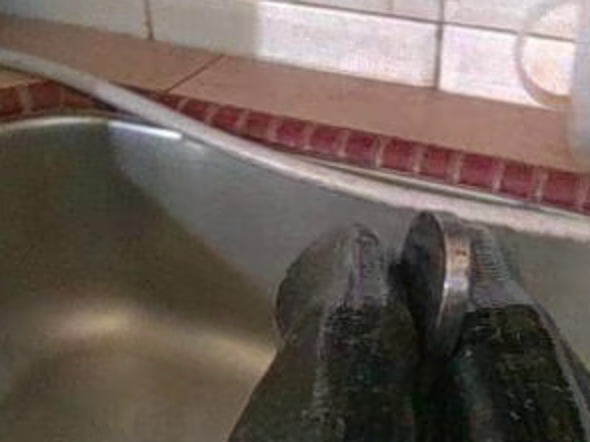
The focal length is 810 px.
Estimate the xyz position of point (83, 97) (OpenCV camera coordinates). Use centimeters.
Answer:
(-11.5, -6.7, 44.6)

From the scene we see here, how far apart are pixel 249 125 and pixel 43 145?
4.56 inches

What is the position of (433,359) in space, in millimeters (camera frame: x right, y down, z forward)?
(13, 13, 75)

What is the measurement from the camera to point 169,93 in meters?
0.442

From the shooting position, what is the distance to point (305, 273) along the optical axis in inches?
3.43

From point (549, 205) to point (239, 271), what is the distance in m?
0.174

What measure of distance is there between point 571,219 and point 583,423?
0.275 m

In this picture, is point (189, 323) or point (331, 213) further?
point (189, 323)

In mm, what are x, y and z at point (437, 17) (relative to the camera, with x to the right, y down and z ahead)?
(73, -105, 414)

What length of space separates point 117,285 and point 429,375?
0.417m

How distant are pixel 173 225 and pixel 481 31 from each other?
193mm

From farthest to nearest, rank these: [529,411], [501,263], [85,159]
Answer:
1. [85,159]
2. [501,263]
3. [529,411]

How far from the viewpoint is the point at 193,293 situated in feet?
1.528

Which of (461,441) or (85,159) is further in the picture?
(85,159)

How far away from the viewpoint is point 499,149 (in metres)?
0.376

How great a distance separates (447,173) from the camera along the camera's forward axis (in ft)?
1.199

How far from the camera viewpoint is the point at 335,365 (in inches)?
2.61

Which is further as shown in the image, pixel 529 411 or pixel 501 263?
pixel 501 263

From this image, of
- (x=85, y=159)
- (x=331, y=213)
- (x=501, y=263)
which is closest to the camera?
(x=501, y=263)

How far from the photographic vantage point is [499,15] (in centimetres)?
39.8

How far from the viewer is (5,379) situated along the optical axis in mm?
459

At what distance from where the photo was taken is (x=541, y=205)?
0.349 m

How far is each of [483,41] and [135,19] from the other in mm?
217
